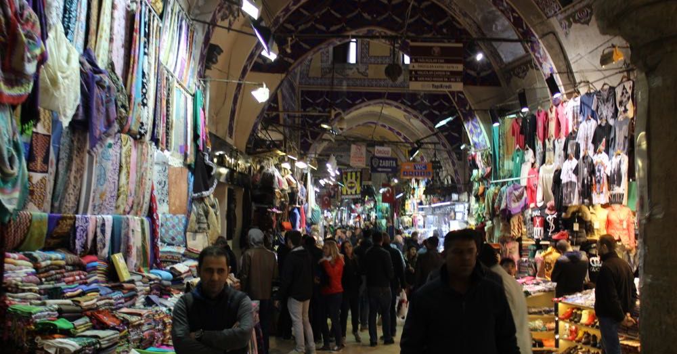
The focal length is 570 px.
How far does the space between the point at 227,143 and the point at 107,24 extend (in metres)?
5.31

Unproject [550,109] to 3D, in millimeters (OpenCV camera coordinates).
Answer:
(3732, -1182, 10102)

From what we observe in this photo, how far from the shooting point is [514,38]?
1070 centimetres

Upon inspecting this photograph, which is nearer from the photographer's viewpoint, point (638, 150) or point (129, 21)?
point (638, 150)

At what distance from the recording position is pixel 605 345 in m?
5.38

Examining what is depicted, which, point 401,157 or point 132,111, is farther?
point 401,157

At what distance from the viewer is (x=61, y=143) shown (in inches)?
150

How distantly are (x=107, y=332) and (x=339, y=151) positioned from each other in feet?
94.1

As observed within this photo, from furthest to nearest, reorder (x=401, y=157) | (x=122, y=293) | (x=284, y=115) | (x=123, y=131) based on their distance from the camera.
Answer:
(x=401, y=157)
(x=284, y=115)
(x=123, y=131)
(x=122, y=293)

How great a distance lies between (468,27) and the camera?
40.5 ft

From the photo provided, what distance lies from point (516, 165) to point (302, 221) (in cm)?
642

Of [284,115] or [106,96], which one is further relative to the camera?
[284,115]

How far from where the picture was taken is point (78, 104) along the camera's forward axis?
377 centimetres

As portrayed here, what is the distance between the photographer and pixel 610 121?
8.34 metres

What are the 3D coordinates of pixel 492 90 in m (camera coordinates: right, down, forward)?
(3.82, -2.15, 14.20)

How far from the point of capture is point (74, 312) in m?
3.24

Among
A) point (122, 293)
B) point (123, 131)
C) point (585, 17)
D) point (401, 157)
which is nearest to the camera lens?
point (122, 293)

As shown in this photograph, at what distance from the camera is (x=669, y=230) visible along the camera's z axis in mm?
2430

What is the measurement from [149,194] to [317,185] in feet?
96.4

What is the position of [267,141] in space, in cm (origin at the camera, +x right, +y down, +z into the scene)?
(-164, -82, 1316)

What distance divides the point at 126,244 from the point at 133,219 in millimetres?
260

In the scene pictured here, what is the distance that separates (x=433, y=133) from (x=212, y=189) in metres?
12.2

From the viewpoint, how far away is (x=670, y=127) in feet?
8.04
